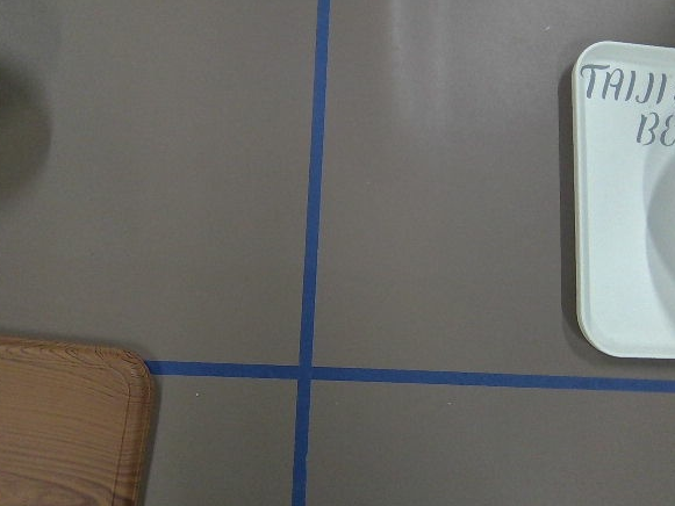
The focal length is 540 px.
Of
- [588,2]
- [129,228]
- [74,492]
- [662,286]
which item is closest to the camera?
[74,492]

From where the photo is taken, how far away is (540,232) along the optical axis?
0.445m

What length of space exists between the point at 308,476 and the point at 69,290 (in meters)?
0.225

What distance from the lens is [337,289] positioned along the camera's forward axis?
0.422m

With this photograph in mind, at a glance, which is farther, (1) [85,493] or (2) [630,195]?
(2) [630,195]

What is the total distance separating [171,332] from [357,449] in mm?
165

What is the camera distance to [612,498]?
1.375 ft

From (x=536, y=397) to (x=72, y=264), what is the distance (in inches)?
14.59

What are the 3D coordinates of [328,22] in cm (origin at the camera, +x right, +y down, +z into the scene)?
(-0.8, -19.3, 45.5)

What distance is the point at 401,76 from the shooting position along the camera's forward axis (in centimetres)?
45.4

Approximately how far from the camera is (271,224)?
0.424 meters

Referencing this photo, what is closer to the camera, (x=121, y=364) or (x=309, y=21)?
(x=121, y=364)

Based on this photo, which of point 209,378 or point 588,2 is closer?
point 209,378

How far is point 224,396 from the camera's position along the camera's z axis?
401 millimetres

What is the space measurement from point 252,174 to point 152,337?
0.146 m

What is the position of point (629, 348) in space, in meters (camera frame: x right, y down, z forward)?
(0.235, 0.077, 0.435)

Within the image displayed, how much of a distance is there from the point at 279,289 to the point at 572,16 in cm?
35.2

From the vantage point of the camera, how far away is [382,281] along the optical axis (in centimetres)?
42.6

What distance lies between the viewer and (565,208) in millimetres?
451

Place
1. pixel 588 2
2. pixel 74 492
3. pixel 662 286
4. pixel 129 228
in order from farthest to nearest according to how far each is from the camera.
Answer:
1. pixel 588 2
2. pixel 662 286
3. pixel 129 228
4. pixel 74 492

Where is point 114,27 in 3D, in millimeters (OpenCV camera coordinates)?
(-179, -181, 434)

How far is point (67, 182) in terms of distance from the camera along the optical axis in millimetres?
412

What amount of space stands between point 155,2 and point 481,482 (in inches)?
18.10
